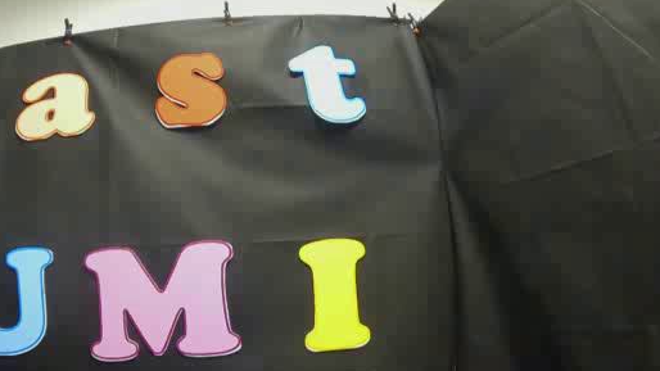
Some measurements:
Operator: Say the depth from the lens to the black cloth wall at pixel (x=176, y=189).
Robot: approximately 979mm
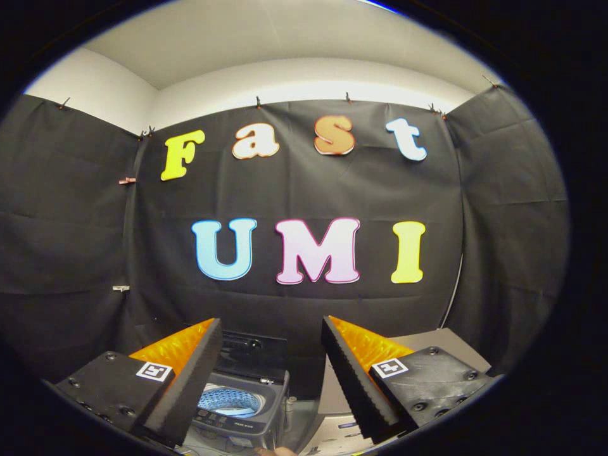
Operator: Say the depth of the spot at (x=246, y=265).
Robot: approximately 865mm
